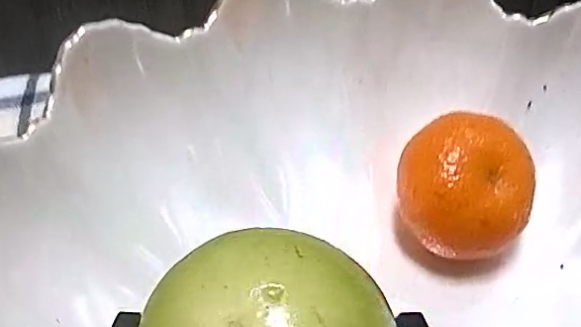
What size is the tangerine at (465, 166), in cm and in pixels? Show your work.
Real size ≈ 4.8 cm
Edges: (465, 111), (465, 263)
Apparent size = 263 - 111 = 152 px
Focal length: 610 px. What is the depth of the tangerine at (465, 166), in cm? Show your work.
Depth = focal length × real size / apparent size = 610 × 4.8 / 152 = 19.3 cm
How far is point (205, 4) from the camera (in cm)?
73.4
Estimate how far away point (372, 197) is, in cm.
21.6
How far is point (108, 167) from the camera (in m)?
0.185
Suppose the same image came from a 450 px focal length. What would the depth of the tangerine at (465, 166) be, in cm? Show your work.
Depth = focal length × real size / apparent size = 450 × 4.8 / 152 = 14.2 cm
